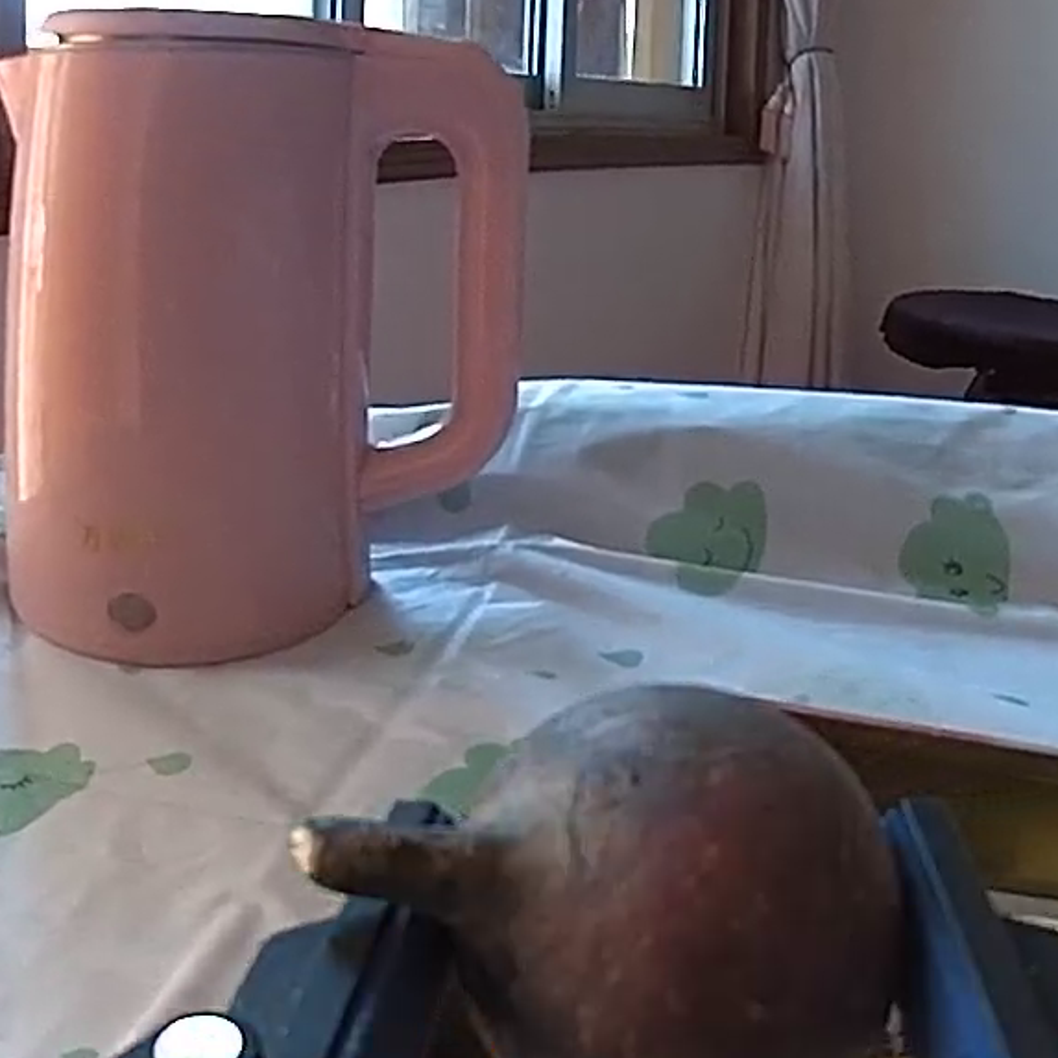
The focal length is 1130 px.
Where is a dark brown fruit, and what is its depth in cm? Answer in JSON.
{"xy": [673, 909], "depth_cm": 9.2}
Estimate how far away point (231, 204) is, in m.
0.323
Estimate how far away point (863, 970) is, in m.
0.096
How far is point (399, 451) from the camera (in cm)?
39.9
